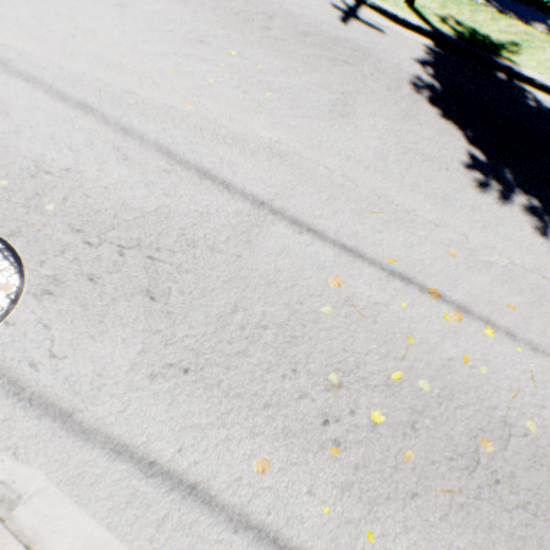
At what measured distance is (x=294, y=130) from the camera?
5.63 metres

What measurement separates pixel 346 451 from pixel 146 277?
2151 millimetres

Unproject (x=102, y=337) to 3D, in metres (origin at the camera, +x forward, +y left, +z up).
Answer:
(3.50, 1.34, -0.49)

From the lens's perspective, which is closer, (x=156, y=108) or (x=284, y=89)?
(x=156, y=108)

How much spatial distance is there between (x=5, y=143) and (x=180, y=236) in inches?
76.7

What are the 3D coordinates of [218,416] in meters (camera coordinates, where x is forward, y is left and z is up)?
(3.33, 0.42, -1.05)

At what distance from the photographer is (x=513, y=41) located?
8.54m

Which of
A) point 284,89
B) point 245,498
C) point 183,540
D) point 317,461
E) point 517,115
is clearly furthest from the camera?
point 517,115

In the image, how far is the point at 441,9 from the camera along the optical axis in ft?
28.3

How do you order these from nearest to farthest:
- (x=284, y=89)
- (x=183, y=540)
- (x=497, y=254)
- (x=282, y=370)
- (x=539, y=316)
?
(x=183, y=540), (x=282, y=370), (x=539, y=316), (x=497, y=254), (x=284, y=89)

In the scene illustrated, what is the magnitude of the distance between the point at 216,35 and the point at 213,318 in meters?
4.52

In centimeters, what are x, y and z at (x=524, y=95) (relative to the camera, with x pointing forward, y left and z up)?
(765, -398, 285)

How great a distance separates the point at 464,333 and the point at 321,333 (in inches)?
56.0

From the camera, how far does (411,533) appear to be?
3171 mm

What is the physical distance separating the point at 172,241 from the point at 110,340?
3.69 ft

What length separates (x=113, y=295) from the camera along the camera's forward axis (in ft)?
12.3

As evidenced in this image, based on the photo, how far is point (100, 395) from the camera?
10.6ft

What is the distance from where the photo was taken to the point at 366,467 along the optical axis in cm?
337

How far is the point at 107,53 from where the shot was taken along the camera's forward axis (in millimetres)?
5621

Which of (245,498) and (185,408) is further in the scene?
(185,408)

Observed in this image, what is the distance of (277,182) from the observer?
501 centimetres

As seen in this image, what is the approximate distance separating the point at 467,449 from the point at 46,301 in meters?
3.53
